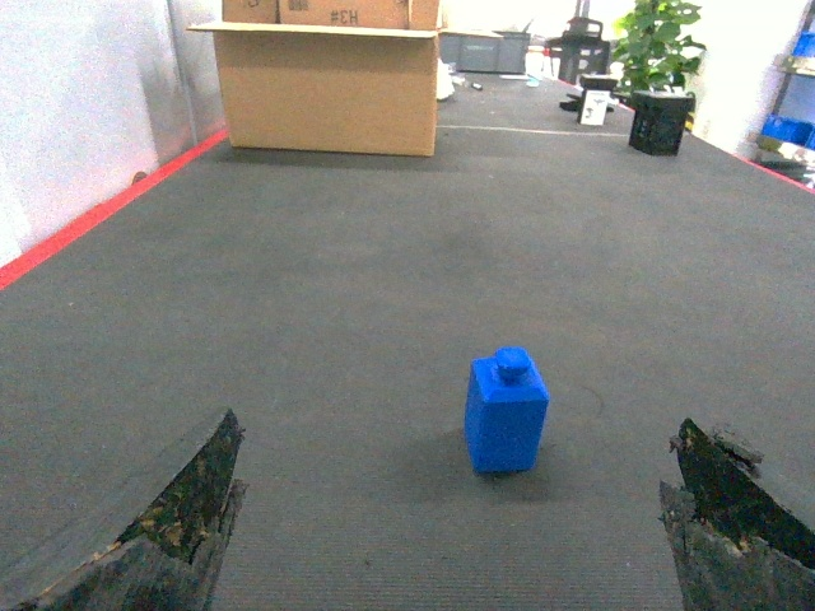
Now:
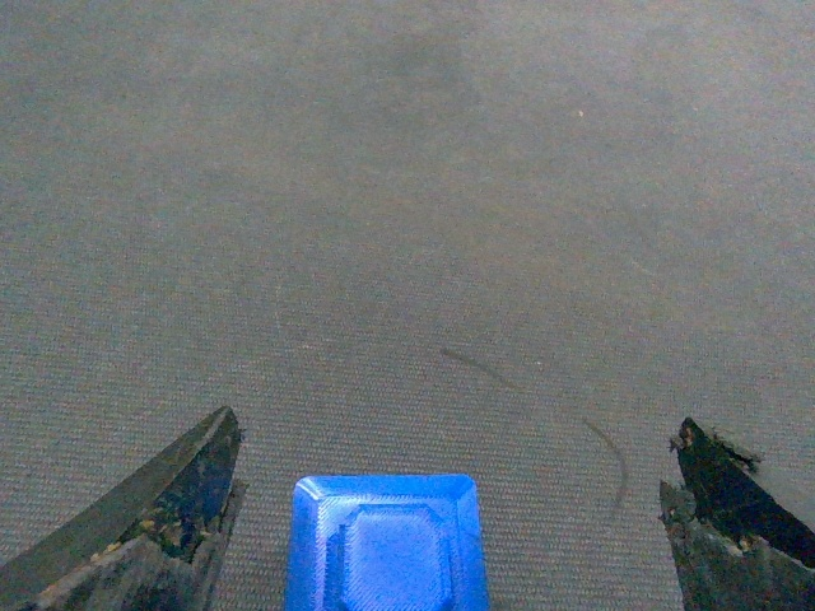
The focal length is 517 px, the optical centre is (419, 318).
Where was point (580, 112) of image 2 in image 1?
[555, 262]
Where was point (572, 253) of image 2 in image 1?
[562, 323]
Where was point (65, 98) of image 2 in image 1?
[286, 276]
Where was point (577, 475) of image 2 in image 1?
[579, 400]
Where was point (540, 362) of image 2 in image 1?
[553, 363]
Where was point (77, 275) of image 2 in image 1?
[326, 343]
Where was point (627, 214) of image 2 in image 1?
[588, 306]
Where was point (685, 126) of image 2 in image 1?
[617, 265]
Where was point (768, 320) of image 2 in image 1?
[669, 343]
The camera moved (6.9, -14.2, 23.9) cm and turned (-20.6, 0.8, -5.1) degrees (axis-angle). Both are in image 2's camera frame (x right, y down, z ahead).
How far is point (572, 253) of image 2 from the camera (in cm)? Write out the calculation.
Same point in image 1: (562, 323)
Lens distortion: small
With the camera's turn undone = (562, 323) rotated by (20.6, -0.8, 5.1) degrees = (570, 144)
Shift in y = 144 - 253 = -109 px
Pixels from centre = 144 - 318 = -174 px
Depth = (focal length * move down - pixels from centre * move ahead) / shift = (517 * (-14.2) - (-174) * 23.9) / (-109) = (-7341.4 - (-4158.6)) / (-109) = -3182.8 / (-109) = 29.2 cm
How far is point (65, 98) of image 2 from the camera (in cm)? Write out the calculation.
Same point in image 1: (286, 276)
Lens distortion: small
With the camera's turn undone = (286, 276) rotated by (20.6, -0.8, 5.1) degrees = (277, 60)
Shift in x = 277 - 65 = 212 px
Pixels from centre = 277 - 419 = -142 px
Depth = (focal length * move right - pixels from centre * move ahead) / shift = (517 * 6.9 - (-142) * 23.9) / 212 = (3567.3 - (-3393.8)) / 212 = 6961.1 / 212 = 32.8 cm
